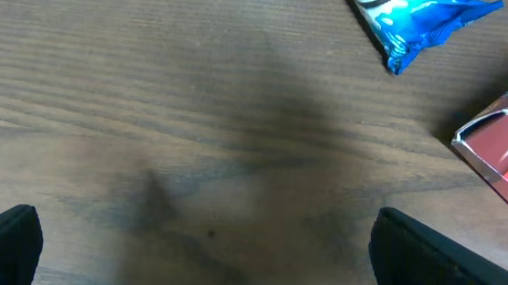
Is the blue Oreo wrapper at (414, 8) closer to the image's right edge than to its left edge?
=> yes
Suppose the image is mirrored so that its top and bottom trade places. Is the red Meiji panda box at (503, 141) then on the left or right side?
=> right
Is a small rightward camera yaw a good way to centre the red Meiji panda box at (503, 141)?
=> yes
